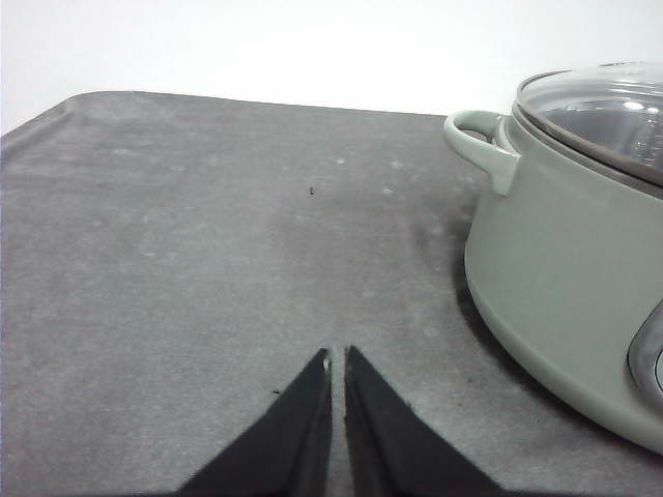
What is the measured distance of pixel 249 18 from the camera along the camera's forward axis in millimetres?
657

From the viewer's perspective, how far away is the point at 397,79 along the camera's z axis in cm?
70.6

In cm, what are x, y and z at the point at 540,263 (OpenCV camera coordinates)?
(9.8, 0.8, 23.6)

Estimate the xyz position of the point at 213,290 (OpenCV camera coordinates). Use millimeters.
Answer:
(-92, 30, 332)

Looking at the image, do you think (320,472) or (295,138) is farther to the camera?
(295,138)

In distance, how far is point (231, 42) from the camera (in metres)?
0.675

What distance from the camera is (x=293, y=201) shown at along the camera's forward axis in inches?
17.88

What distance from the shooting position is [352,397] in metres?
0.102

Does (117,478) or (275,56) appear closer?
(117,478)

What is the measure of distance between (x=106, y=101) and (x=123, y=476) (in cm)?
60.1

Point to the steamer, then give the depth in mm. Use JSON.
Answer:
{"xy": [570, 268], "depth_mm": 221}

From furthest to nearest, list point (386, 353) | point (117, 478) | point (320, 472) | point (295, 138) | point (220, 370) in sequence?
point (295, 138)
point (386, 353)
point (220, 370)
point (117, 478)
point (320, 472)

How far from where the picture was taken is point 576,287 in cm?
21.9

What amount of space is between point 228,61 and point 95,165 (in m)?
0.288

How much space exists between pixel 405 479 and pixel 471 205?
427 mm

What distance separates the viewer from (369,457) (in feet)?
0.279

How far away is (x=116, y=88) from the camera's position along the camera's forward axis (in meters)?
0.708

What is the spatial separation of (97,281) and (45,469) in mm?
144
